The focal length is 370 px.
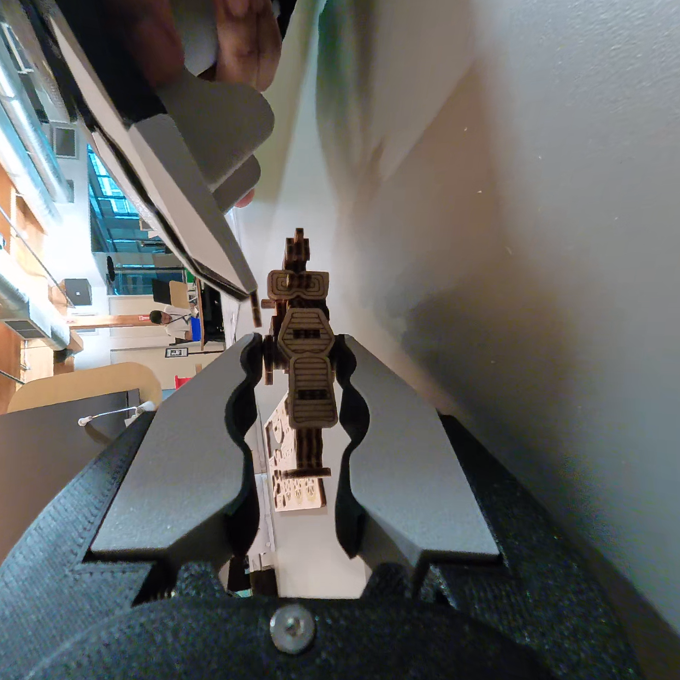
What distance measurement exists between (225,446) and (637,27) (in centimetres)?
10.7

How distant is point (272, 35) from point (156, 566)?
20.8 cm

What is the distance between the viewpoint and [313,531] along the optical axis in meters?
0.256

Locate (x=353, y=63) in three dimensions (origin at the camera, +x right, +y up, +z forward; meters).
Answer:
(0.004, 0.115, 0.171)

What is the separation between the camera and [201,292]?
4.235 m

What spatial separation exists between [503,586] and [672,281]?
5.6 cm

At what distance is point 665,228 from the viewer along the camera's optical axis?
0.069 metres

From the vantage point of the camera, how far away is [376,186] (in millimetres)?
156

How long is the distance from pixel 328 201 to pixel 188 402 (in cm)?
14.4

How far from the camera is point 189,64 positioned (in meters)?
0.165

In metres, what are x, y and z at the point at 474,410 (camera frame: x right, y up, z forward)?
(0.037, -0.021, 0.109)

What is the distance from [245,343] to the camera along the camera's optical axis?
12.1 centimetres

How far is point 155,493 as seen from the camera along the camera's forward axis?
6.7 cm

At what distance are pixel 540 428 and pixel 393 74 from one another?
127 millimetres

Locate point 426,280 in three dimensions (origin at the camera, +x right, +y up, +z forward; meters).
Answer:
(0.027, 0.018, 0.128)

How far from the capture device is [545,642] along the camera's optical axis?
0.052 m

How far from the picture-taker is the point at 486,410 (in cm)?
10.4
